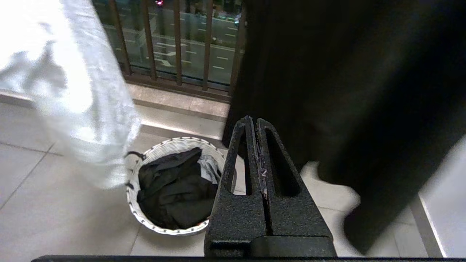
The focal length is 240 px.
The black cloth seen at (177, 194) width (mm)? Digits only.

244

Where along the depth axis is the black cloth seen at (177, 194), counting from the camera (mm)? Digits only.

817

camera to the laundry basket distance pls
Give it in mm. Digits only.

945

